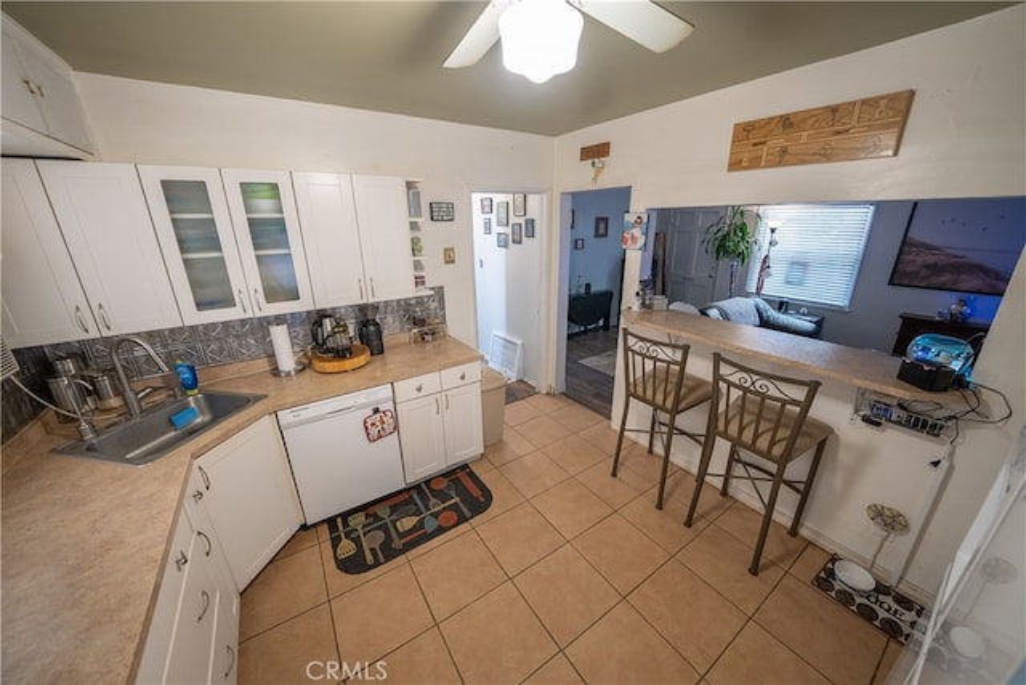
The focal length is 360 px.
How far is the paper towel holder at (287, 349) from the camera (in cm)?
211.6
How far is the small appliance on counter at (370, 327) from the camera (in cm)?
244.5
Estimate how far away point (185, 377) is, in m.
1.89
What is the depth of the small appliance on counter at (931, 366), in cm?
147.2
